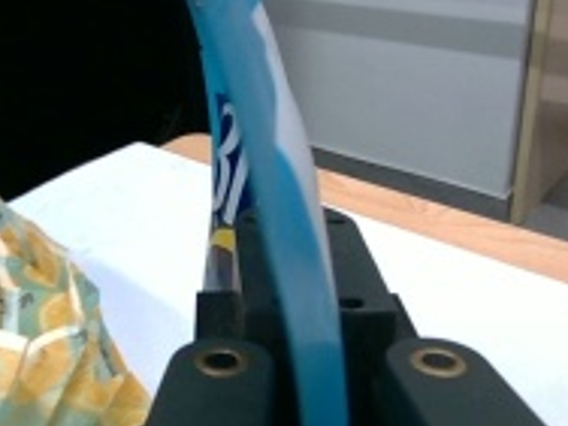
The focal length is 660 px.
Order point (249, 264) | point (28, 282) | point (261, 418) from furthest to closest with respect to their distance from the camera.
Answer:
point (28, 282) > point (249, 264) > point (261, 418)

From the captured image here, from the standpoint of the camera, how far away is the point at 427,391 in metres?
0.067

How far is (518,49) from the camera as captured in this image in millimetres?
1414

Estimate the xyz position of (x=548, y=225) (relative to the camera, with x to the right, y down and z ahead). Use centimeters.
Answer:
(62.2, 2.9, 160.8)

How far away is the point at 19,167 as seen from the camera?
1585mm

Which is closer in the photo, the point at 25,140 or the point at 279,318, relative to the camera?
the point at 279,318

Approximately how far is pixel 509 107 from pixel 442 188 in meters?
0.272

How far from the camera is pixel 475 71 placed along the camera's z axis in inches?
58.47

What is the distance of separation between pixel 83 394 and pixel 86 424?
13 mm

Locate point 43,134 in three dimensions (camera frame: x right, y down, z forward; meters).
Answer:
(-0.605, -0.198, 1.610)

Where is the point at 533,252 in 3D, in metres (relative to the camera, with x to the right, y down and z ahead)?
(0.179, 0.029, 0.491)

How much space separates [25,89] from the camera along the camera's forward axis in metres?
1.524

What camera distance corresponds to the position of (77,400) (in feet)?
0.937

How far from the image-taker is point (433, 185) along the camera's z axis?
1.676 m

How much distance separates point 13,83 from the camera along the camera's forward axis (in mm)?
1495

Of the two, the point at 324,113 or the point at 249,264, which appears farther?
the point at 324,113

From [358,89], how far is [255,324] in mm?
1653

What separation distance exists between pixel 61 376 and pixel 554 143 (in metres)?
1.573

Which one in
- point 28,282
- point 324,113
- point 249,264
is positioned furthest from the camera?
point 324,113

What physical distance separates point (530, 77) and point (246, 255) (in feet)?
4.819

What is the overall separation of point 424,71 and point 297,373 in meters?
1.553

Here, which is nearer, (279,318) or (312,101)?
(279,318)

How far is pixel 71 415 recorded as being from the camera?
28.2 cm
